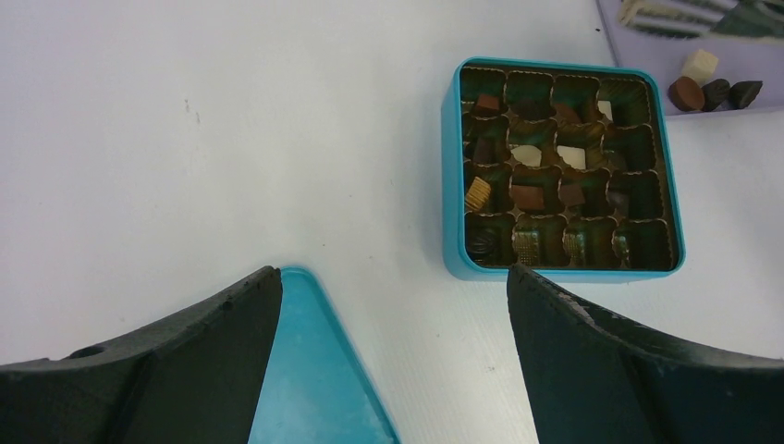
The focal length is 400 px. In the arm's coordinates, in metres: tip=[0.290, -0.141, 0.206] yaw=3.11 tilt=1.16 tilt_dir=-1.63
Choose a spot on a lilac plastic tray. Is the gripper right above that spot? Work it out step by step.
Lilac plastic tray: pixel (652, 53)
Going straight down, the gripper lands at: (379, 308)
Offset right in the picture ≈ 0.288 m
Offset up in the picture ≈ 0.264 m
Picture right, in the arm's axes = (cos(yaw), sin(yaw)) = (cos(3.11), sin(3.11)) = (-1.000, 0.032)
Picture up, in the arm's axes = (-sin(yaw), cos(yaw)) = (-0.032, -1.000)
Move = offset right * picture right + offset up * picture up = 0.288 * (-1.000, 0.032) + 0.264 * (-0.032, -1.000) = (-0.296, -0.255) m
Goal = tip + move = (0.290, -0.141) + (-0.296, -0.255) = (-0.006, -0.396) m
Length of the move = sqrt((-0.296)^2 + (-0.255)^2) = 0.391 m
Lined up (within 0.02 m)? 0.391 >= 0.02, so no
